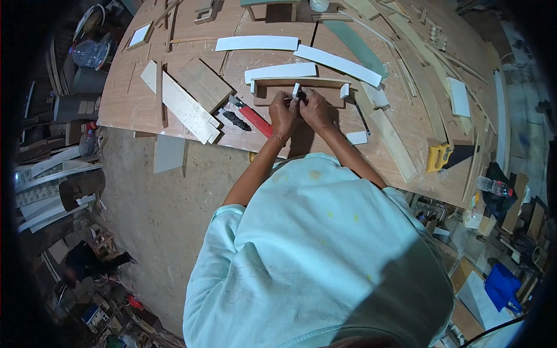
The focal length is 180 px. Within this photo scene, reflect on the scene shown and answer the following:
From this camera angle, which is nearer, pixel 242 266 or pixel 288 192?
pixel 242 266

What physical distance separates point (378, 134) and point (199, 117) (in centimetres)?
54.7

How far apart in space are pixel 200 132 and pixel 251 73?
230 mm

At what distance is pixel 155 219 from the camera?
4.728 feet

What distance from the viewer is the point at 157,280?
1527 mm

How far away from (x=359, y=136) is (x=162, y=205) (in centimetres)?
173.3

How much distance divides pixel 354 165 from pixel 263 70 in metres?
0.363

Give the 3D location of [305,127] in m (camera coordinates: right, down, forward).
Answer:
(0.049, -0.149, 0.487)

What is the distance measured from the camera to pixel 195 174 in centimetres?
132.8

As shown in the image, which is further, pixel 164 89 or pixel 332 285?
pixel 164 89

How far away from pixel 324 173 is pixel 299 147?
19.8 cm

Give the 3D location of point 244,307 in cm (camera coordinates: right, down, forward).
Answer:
(-4.5, 13.1, 14.4)

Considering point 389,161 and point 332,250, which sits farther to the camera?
point 389,161

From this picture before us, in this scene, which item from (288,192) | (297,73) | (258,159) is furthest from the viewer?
(297,73)

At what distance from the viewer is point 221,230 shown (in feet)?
0.878

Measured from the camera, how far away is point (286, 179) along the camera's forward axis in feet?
1.020

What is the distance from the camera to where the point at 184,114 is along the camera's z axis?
47.1 cm

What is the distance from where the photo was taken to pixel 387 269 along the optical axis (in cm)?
16.8

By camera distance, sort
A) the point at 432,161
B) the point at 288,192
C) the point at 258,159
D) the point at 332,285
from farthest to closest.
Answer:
the point at 432,161, the point at 258,159, the point at 288,192, the point at 332,285

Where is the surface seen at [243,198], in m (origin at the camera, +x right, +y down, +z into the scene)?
(-0.091, 0.036, 0.351)

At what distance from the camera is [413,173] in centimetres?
48.1

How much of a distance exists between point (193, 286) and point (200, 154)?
1314 mm

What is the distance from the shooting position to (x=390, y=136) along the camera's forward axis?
453mm
